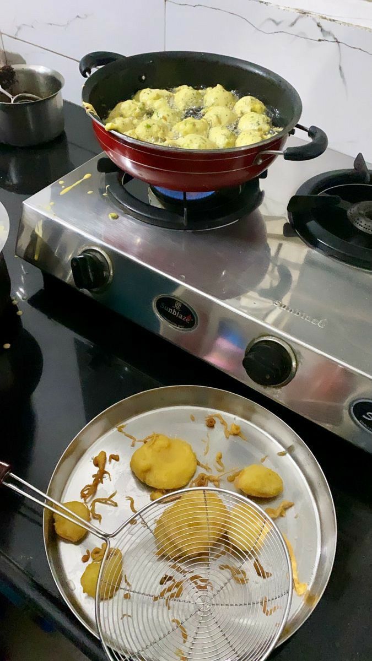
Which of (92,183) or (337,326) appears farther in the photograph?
(92,183)

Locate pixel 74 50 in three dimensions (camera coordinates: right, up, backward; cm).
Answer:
(-24, 60, -103)

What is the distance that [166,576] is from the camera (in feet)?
1.60

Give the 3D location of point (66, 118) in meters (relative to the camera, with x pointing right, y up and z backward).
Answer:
(-0.27, 0.48, -1.09)

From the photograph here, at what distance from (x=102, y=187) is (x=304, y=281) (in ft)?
1.05

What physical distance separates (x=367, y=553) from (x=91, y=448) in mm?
327

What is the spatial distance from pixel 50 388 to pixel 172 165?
320 mm

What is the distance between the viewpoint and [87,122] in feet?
3.54

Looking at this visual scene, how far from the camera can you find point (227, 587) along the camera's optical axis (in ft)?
1.58

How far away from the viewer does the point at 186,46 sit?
0.88 meters

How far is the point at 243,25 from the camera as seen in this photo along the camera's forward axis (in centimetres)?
79

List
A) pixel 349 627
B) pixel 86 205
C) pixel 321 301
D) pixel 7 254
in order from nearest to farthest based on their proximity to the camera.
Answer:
pixel 349 627, pixel 321 301, pixel 86 205, pixel 7 254

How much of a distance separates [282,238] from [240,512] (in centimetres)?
34

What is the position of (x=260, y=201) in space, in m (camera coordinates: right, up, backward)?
(0.11, 0.18, -0.69)

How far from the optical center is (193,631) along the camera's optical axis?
46 cm

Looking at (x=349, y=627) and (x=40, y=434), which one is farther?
(x=40, y=434)

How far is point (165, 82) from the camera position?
725 millimetres

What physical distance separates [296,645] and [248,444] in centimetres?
21

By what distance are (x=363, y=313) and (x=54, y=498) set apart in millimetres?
396

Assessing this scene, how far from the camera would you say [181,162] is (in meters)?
0.53

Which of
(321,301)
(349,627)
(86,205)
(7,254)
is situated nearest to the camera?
(349,627)

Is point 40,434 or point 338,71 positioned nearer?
point 40,434

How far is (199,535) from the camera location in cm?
50
